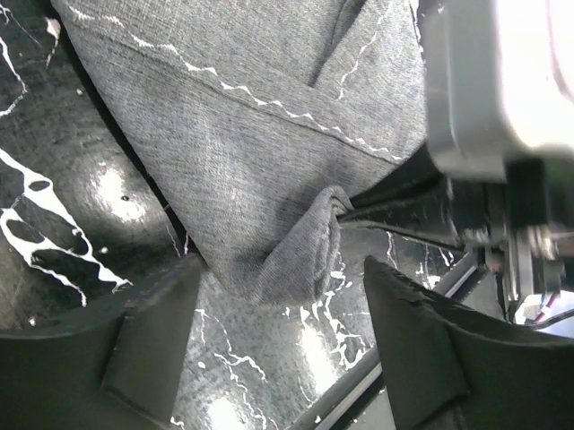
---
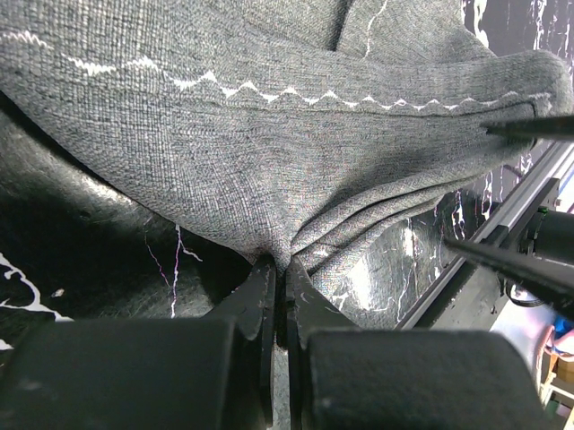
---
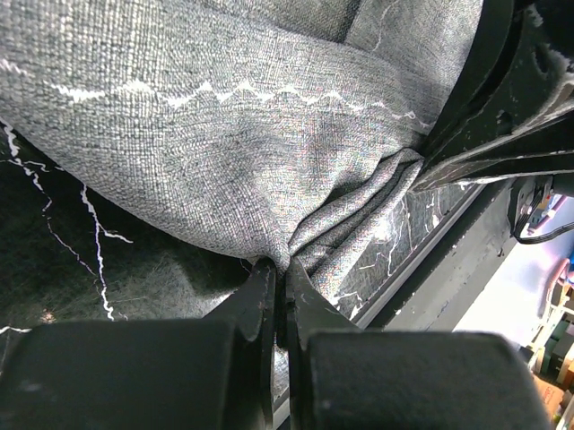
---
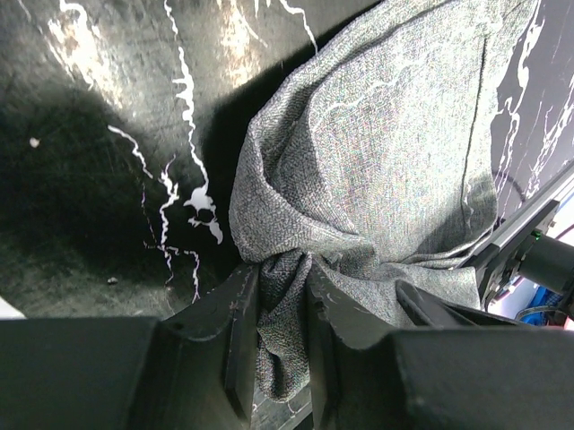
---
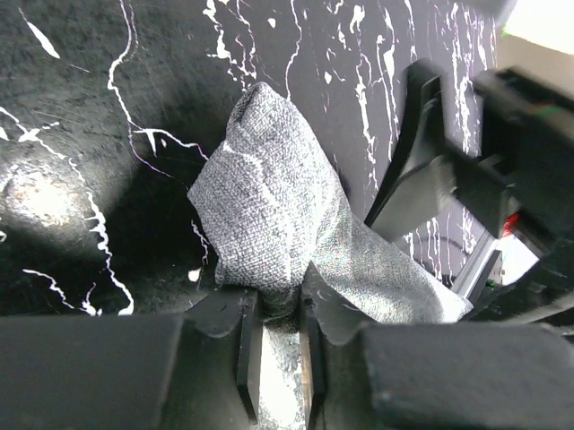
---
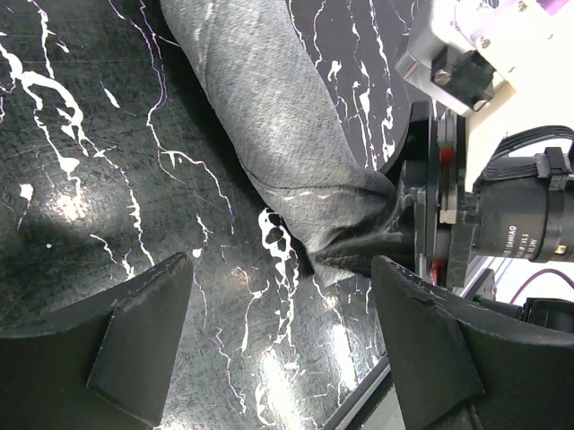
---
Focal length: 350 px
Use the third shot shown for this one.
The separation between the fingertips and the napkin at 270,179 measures 40 mm.
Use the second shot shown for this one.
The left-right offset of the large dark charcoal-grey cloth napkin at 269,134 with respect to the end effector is 6 mm left.
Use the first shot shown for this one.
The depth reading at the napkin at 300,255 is 173 mm.
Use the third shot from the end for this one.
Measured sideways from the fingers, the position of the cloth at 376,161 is 47 mm right.
